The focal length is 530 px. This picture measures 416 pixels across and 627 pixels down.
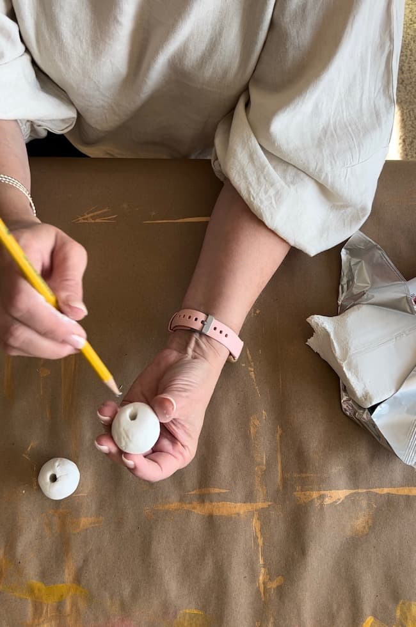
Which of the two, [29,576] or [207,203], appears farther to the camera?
[207,203]

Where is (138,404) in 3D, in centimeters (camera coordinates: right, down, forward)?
(-6, 8, 47)

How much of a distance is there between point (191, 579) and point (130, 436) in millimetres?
175

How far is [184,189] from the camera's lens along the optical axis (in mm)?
662

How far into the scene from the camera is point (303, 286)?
0.63 metres

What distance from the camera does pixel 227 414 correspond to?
0.58 metres

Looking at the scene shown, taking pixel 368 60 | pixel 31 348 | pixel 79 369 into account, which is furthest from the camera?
pixel 79 369

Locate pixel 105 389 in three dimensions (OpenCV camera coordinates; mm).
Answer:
(-111, 83, 581)

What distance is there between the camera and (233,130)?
0.54 m

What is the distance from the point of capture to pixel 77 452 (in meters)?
0.56

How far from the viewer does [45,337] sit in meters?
0.39

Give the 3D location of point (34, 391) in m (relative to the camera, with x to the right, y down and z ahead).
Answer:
(-0.19, 0.08, 0.58)

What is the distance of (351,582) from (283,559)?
0.22ft

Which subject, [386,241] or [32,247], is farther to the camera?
[386,241]

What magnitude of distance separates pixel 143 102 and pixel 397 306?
359 millimetres

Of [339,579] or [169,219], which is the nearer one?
[339,579]

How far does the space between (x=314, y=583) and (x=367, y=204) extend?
382 mm

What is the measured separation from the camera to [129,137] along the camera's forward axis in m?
0.65

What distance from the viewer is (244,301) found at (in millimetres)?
567

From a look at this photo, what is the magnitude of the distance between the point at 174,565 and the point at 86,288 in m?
0.31

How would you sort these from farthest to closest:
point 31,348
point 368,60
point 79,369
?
1. point 79,369
2. point 368,60
3. point 31,348

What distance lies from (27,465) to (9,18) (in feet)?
1.43

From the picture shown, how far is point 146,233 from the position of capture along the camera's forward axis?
647mm
